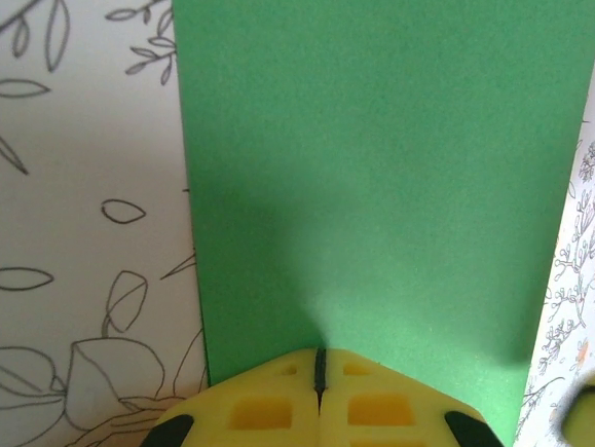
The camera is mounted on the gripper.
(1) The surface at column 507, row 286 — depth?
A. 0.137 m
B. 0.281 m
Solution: A. 0.137 m
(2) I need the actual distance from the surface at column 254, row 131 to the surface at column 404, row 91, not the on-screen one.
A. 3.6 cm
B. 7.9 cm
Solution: A. 3.6 cm
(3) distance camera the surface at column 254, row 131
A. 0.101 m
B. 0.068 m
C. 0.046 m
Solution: B. 0.068 m
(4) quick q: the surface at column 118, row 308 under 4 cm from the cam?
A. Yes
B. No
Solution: B. No
